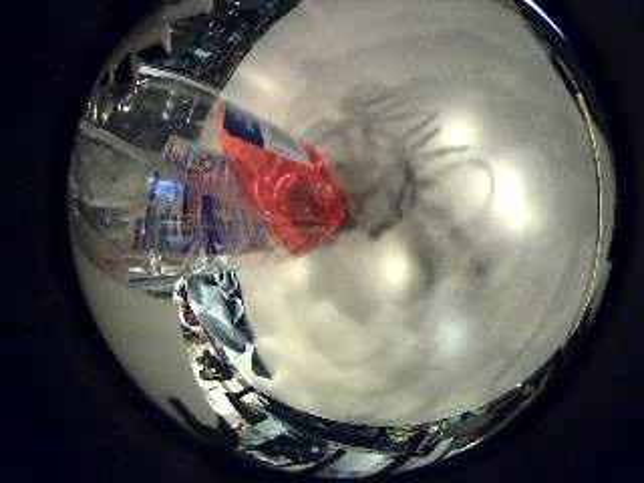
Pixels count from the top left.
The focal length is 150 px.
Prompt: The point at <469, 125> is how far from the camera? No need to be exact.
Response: 8cm.

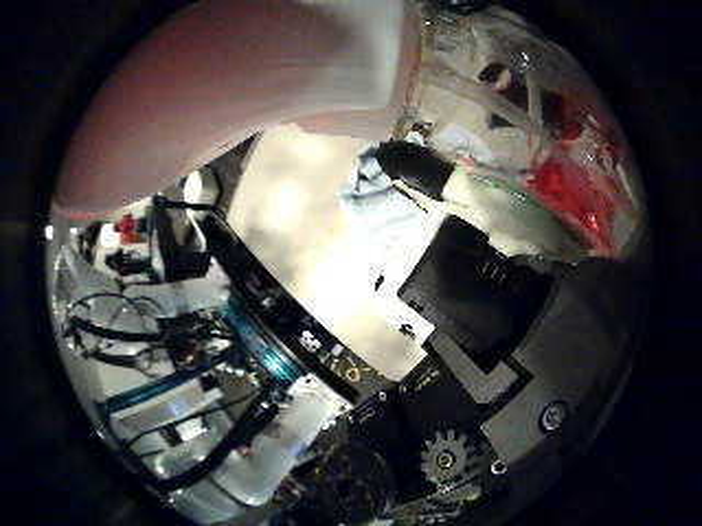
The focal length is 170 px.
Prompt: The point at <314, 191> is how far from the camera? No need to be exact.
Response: 36cm.

